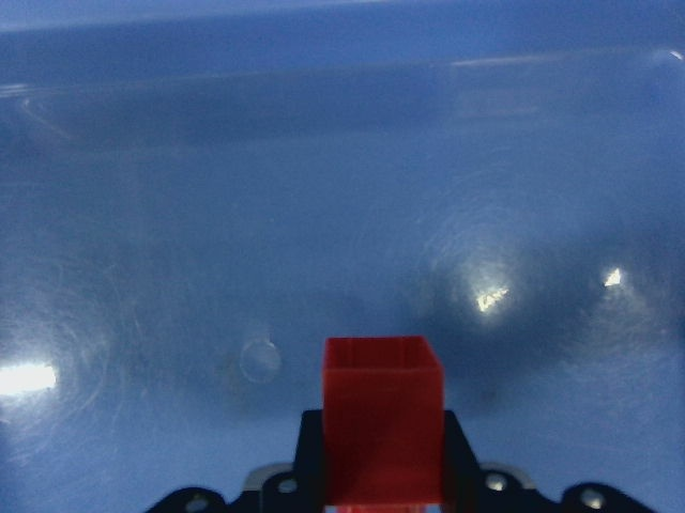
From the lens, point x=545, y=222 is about 188 mm away.
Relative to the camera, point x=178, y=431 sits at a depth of 189 mm.
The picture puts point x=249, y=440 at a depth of 190 mm.
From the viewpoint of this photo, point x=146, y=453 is 189 mm away.
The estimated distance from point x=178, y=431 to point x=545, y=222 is 161 mm.
